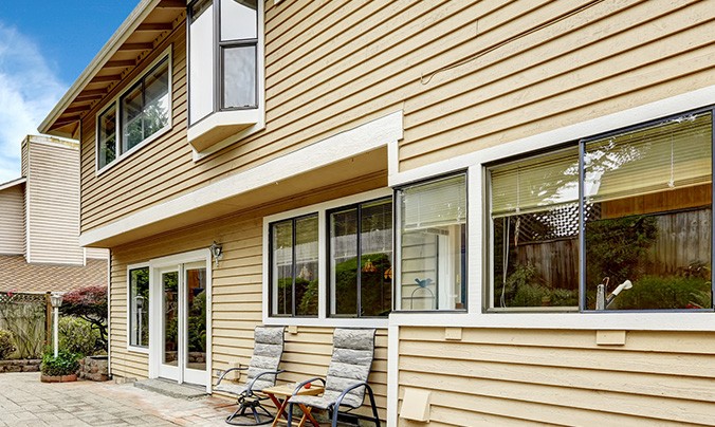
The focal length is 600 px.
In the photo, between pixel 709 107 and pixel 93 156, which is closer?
pixel 709 107

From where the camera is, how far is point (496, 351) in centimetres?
387

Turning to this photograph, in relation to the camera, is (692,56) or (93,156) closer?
(692,56)

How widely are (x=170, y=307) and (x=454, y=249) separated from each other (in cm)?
701

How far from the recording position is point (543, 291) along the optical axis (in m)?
3.73

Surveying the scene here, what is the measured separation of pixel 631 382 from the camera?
3176 millimetres

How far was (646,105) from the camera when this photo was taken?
10.5ft

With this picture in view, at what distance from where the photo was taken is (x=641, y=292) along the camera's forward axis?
322 centimetres

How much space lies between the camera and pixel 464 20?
423 centimetres

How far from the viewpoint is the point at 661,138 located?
3184 mm

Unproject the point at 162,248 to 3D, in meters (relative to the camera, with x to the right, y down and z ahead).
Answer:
(-3.28, 0.60, 10.12)

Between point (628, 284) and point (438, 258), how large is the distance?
1.42 m

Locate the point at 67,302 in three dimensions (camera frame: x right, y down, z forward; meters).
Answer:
(-6.64, 2.04, 13.78)

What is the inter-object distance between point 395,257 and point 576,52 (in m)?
1.97

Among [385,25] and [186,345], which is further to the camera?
[186,345]

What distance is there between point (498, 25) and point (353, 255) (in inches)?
113

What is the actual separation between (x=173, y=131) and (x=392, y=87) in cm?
423

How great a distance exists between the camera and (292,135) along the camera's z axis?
5871 mm

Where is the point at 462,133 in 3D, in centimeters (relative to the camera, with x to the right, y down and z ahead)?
(73, -56, 420)

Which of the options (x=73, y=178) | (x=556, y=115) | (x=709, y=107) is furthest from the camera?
(x=73, y=178)

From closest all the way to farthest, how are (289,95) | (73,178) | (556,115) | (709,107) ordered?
1. (709,107)
2. (556,115)
3. (289,95)
4. (73,178)

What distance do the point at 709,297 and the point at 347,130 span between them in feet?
10.2

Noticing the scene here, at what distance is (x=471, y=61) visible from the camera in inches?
164
